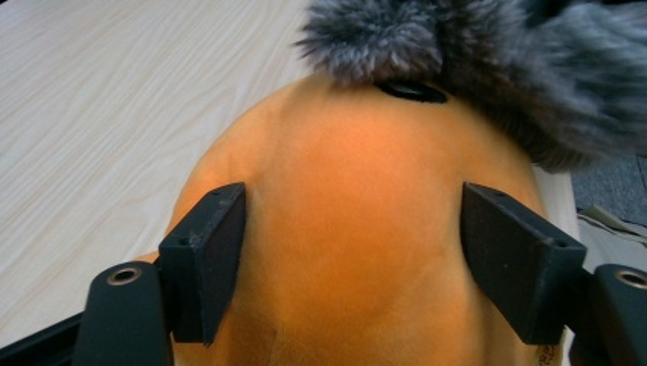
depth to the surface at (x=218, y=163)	0.115 metres
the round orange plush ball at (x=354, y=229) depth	0.089 metres
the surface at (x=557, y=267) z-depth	0.065 metres
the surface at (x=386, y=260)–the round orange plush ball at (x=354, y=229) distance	0.012 metres
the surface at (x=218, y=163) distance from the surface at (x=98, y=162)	0.162 metres
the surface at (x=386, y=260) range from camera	0.088 metres
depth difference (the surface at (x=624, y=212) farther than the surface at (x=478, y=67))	0.830 metres
